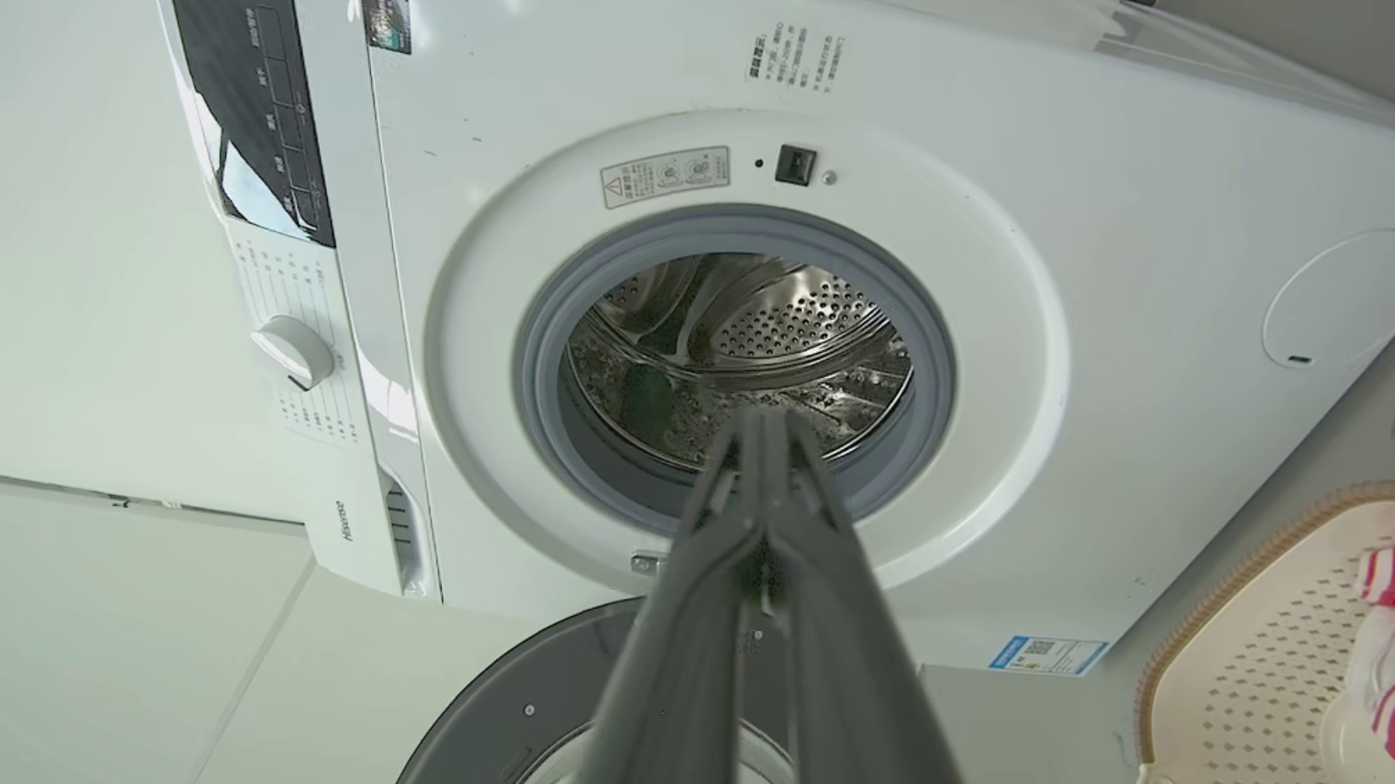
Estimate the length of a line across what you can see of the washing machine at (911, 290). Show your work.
Physical size ≈ 81.2 cm
Opposite edges: (219, 217), (1385, 341)
Size in the image = √((1385 - 219)² + (341 - 217)²) = 1173 px
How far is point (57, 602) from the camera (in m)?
1.224
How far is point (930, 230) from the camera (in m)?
0.448
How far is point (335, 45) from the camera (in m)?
0.366
